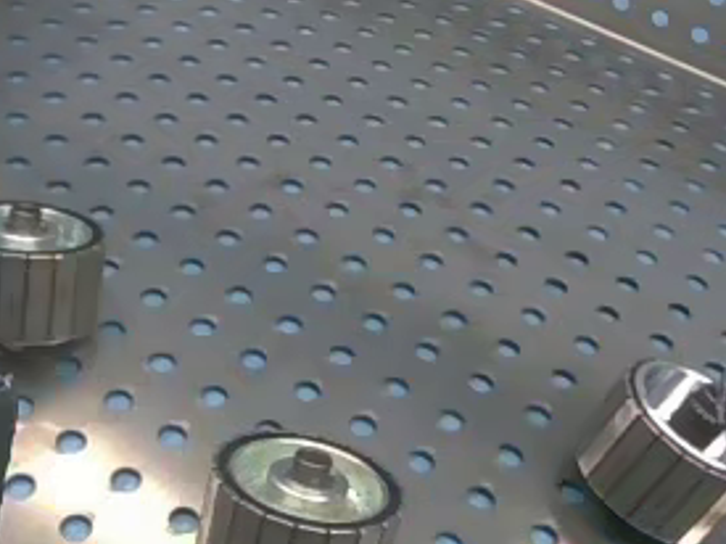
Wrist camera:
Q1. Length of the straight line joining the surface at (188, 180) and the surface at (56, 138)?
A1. 1.7 in

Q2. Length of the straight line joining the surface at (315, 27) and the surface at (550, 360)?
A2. 6.7 in

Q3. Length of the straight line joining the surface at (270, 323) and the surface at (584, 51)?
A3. 8.2 in

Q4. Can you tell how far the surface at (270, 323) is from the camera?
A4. 10.7 in

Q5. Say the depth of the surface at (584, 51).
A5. 16.4 in

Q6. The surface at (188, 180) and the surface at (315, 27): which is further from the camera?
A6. The surface at (315, 27)

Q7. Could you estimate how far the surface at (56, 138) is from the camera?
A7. 12.3 in

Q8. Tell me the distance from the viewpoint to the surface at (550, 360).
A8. 11.2 in

